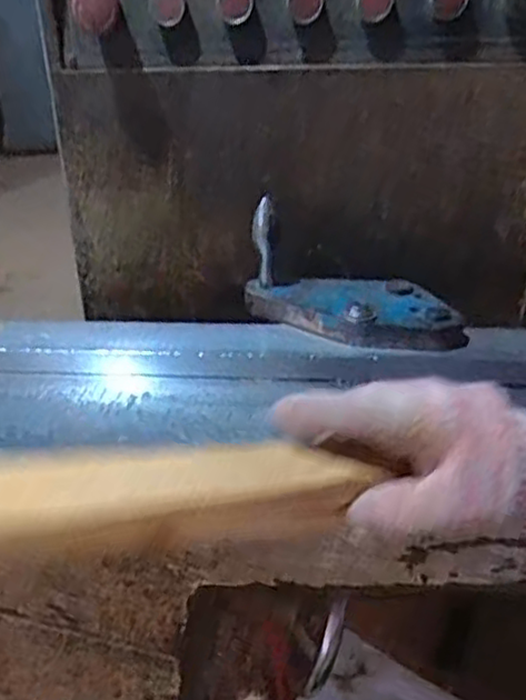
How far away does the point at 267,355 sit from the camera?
2.052ft

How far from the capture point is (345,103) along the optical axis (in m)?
0.67

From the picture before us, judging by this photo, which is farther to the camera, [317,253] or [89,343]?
[317,253]

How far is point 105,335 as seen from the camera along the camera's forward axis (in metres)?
0.66

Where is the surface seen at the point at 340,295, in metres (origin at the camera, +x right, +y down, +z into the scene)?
(0.068, -0.045, 0.677)

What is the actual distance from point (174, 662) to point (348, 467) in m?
0.32

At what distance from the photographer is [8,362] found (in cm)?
63.9

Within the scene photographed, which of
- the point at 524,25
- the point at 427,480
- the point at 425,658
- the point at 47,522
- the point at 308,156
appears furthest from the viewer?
the point at 425,658

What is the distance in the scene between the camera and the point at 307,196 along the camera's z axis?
0.72 m

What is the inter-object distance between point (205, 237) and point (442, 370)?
10.38 inches

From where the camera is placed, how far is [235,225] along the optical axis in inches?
28.69

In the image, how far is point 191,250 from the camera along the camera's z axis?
73.5 centimetres

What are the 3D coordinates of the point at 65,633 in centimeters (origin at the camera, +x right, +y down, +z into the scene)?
(-17.0, 24.5, 60.4)

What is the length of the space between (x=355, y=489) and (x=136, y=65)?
1.459 ft

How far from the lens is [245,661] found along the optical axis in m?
1.19

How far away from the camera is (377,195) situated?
715 mm

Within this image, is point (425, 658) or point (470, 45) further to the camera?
point (425, 658)

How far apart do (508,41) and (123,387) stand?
1.353 ft

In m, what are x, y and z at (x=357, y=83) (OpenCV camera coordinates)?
(0.077, -0.220, 0.656)

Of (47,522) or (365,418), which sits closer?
(47,522)

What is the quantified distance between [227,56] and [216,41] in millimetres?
14

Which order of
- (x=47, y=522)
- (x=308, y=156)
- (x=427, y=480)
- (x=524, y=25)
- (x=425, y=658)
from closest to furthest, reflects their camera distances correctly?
(x=47, y=522), (x=427, y=480), (x=524, y=25), (x=308, y=156), (x=425, y=658)

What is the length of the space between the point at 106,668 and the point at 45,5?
572mm
